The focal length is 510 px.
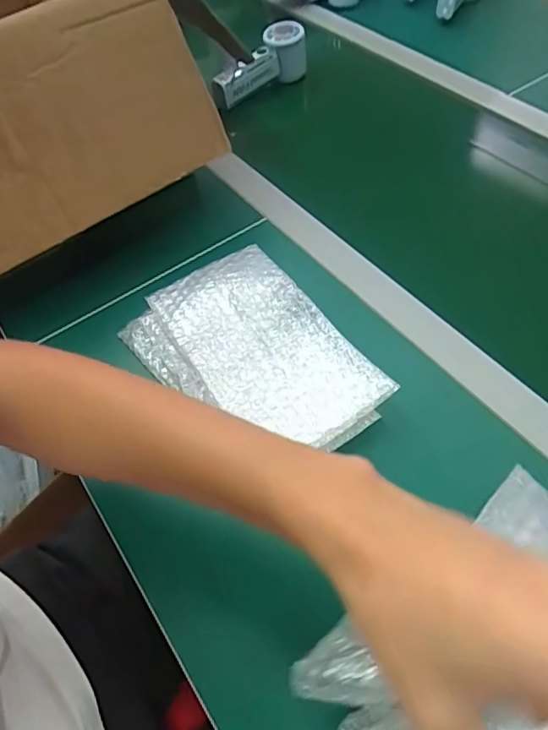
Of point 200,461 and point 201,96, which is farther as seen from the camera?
point 201,96

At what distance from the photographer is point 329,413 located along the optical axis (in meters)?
0.39

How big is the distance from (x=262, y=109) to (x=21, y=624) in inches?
29.21

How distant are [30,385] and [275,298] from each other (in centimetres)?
22.3

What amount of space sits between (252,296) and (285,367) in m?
0.08

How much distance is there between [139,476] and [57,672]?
19.5 centimetres

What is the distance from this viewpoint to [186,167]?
493mm

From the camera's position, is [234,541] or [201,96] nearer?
[234,541]

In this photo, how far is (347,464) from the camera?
0.24 meters

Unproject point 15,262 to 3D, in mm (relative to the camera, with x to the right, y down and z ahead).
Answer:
(-228, -91, 448)

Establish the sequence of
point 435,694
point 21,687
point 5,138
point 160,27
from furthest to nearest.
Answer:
point 160,27 > point 5,138 > point 21,687 > point 435,694

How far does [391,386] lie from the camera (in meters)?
0.39

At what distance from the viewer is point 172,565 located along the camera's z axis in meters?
0.41

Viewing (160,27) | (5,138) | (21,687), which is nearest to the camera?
(21,687)

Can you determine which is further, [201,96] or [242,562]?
[201,96]

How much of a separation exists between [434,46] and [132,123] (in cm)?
63.1

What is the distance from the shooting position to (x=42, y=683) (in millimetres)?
359

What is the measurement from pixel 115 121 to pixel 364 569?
41.8 centimetres

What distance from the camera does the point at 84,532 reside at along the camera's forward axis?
0.47 meters

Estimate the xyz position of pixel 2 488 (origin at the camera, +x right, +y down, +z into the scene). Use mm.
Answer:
(-420, 192, 786)

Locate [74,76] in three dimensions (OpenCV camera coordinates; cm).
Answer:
(-16.4, -23.8, 41.8)

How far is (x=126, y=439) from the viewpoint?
0.28m

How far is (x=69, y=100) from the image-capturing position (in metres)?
0.42
